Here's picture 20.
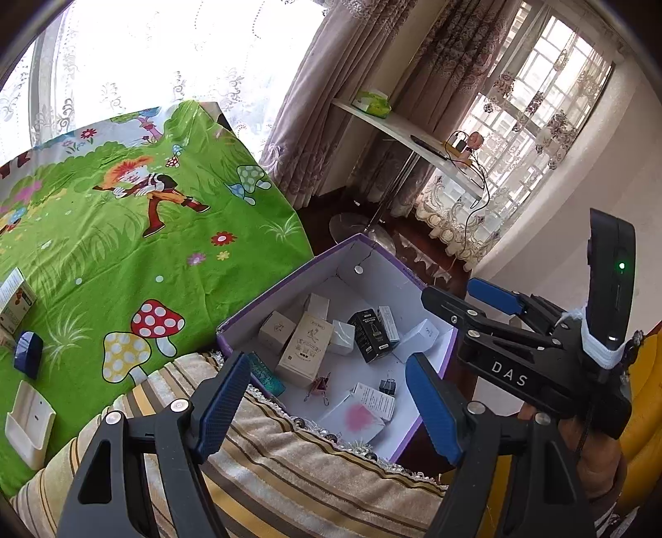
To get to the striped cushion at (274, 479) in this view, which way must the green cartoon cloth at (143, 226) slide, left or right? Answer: Right
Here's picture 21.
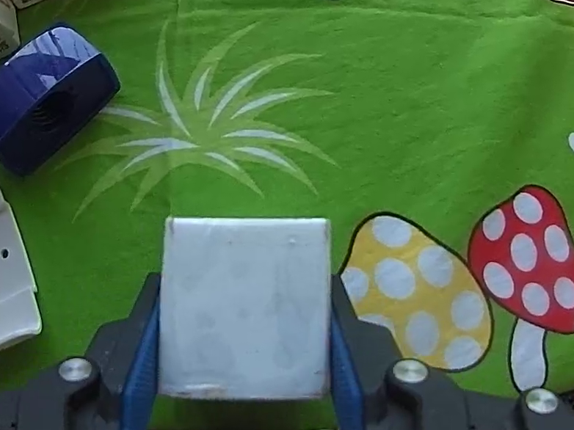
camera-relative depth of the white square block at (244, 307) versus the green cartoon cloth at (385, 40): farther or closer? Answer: Closer
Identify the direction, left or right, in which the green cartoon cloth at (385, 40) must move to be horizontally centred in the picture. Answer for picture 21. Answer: Left
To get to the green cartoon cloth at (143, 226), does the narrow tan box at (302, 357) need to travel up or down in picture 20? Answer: Up
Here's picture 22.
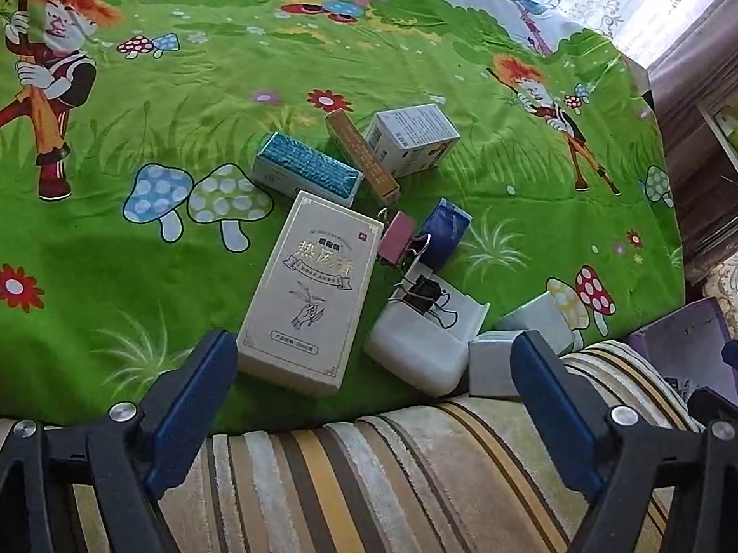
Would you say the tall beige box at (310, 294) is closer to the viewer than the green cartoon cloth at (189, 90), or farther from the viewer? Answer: Closer
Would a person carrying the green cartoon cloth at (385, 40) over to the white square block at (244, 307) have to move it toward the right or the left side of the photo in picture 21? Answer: Left
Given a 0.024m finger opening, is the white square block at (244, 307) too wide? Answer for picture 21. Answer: Yes
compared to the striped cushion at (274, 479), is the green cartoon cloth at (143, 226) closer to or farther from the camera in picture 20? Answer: Farther
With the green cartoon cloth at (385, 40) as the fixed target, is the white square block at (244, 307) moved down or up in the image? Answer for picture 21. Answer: Up
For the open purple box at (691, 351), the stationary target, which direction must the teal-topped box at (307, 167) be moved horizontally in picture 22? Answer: Right
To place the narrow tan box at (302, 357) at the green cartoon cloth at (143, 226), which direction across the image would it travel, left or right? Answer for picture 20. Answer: Left
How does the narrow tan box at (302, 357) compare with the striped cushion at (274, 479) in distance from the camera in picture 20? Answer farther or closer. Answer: Farther
